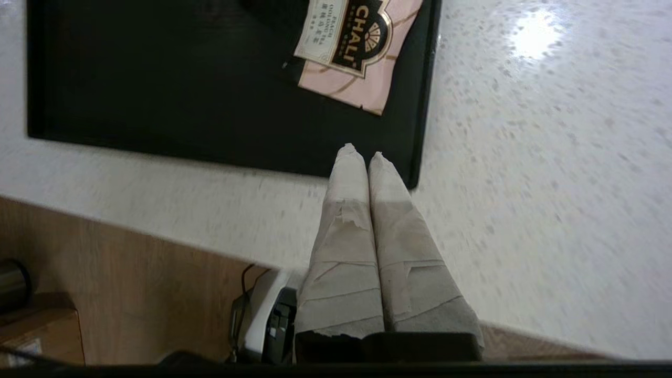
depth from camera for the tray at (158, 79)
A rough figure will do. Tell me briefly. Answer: 282 mm from the camera.
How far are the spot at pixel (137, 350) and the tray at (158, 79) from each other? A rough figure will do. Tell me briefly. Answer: 1262 mm
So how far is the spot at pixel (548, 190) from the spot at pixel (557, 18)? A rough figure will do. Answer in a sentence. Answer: That's roughly 105 mm.
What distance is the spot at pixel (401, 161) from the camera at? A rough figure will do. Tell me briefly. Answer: Roughly 233 mm.
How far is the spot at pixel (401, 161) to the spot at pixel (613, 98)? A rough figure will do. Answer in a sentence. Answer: My estimate is 129 mm.
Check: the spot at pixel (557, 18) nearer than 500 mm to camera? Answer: Yes
